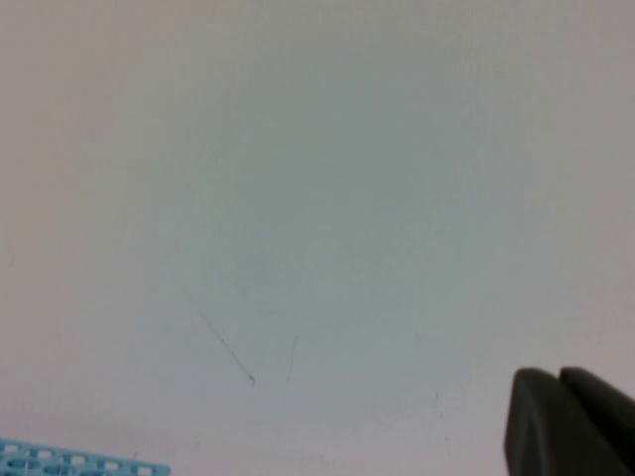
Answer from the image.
The point at (233,54) sits 440 millimeters from the camera.
The depth of the point at (205,33) is 437 millimeters.
Seen from the camera, the point at (628,30) lies at a depth of 425 millimeters.
The distance between the lens and the point at (191,46) is 439 millimeters.
